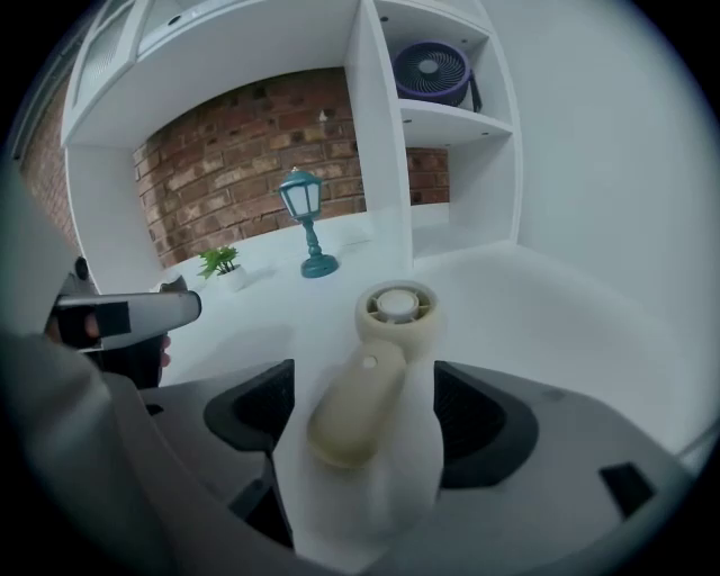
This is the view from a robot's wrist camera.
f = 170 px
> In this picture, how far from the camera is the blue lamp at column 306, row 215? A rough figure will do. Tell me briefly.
262 millimeters.
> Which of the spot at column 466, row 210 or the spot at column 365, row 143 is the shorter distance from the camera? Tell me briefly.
The spot at column 365, row 143 sits closer.
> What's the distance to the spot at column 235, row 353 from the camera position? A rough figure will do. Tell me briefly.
Around 162 millimeters.
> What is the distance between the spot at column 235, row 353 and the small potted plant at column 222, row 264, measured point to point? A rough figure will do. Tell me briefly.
Somewhere around 210 millimeters.
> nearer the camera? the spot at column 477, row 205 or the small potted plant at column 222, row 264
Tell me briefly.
Pretty sure it's the small potted plant at column 222, row 264.
